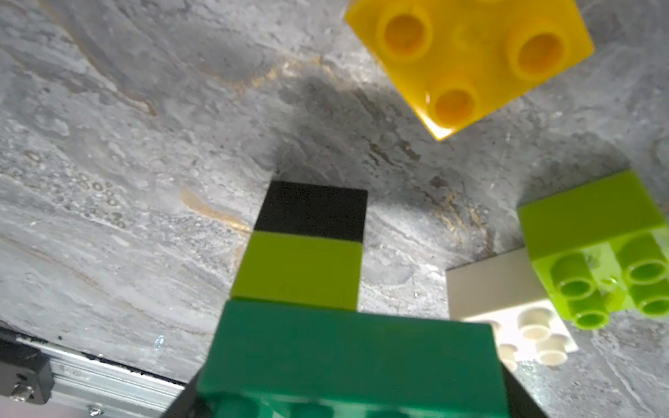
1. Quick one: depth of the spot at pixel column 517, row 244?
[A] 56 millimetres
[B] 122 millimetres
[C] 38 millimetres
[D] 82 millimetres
B
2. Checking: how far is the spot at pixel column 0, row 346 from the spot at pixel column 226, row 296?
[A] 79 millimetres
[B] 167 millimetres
B
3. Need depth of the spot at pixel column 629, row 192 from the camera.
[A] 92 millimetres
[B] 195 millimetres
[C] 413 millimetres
A
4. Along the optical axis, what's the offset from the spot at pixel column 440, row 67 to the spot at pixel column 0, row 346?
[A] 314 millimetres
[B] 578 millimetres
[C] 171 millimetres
C
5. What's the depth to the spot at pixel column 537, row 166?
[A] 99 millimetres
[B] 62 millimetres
A
